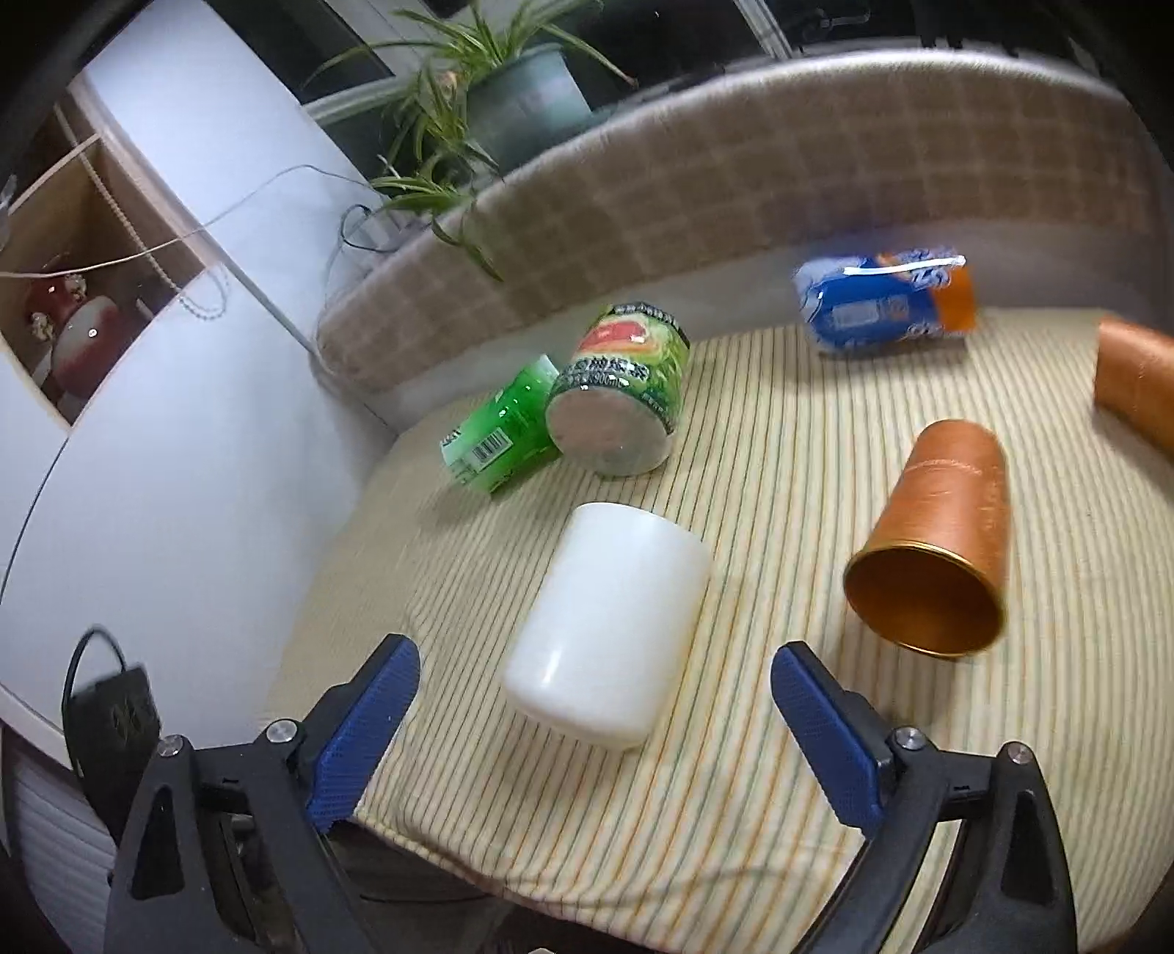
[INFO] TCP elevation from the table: 9.8 cm
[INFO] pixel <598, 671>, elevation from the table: 5.7 cm
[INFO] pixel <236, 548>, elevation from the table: 10.5 cm
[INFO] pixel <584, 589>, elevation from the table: 6.8 cm
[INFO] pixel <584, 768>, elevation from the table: 0.0 cm
